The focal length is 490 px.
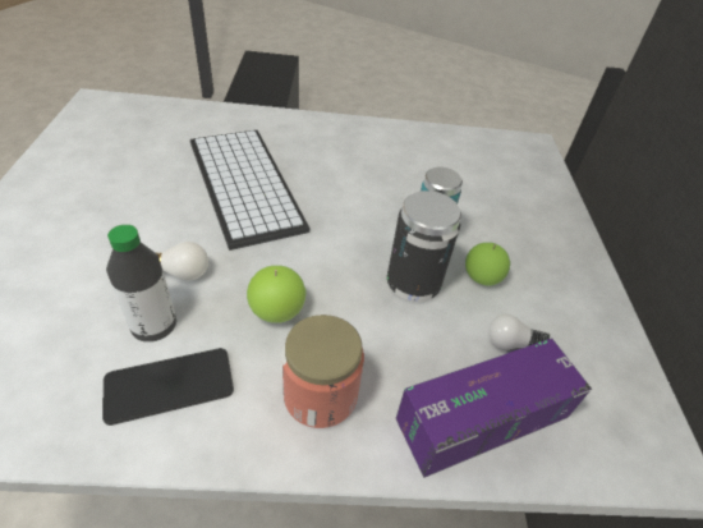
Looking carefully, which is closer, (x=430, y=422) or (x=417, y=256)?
(x=430, y=422)

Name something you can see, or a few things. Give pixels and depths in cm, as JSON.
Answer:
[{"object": "phone", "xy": [165, 386], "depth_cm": 58.9}, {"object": "bulb", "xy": [184, 261], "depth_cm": 67.5}, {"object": "keyboard", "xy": [247, 189], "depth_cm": 83.8}, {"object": "box", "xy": [488, 404], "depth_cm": 53.1}]

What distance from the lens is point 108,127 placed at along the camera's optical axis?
961mm

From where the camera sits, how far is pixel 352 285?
73.0 centimetres

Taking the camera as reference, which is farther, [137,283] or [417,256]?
[417,256]

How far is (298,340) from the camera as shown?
1.729 ft

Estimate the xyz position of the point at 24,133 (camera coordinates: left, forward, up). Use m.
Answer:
(1.511, 2.344, 0.604)

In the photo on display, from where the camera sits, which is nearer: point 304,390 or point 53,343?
point 304,390

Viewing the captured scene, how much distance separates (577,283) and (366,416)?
41.3 centimetres

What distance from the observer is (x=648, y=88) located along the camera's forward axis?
0.908m

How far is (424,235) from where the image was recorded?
0.624 meters

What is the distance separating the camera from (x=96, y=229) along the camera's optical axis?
0.769m

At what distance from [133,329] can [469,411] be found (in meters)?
0.414

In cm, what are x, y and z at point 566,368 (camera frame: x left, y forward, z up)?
(-25.2, 57.0, -12.3)

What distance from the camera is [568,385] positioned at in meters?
0.554

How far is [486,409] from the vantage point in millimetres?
526

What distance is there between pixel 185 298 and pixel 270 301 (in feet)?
0.468

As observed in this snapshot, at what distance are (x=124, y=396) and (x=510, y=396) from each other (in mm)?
435
